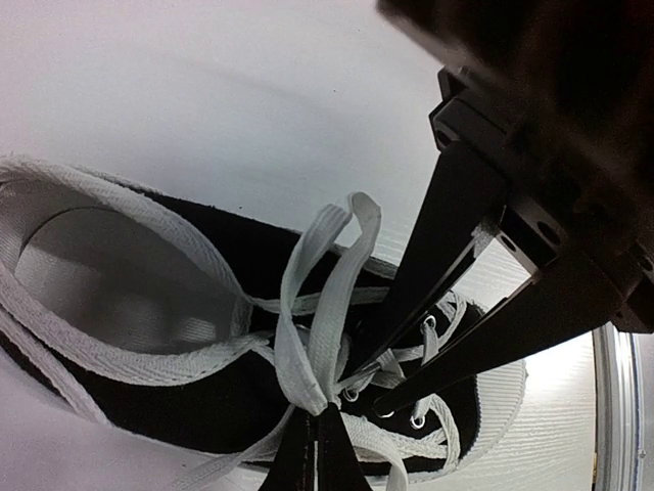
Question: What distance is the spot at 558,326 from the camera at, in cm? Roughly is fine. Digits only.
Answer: 7

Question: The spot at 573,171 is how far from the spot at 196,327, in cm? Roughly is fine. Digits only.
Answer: 12

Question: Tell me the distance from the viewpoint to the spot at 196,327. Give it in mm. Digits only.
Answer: 111

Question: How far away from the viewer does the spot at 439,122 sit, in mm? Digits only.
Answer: 88

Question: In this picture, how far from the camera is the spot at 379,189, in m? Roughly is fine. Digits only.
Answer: 0.22

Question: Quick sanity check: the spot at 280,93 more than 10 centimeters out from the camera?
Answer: Yes.

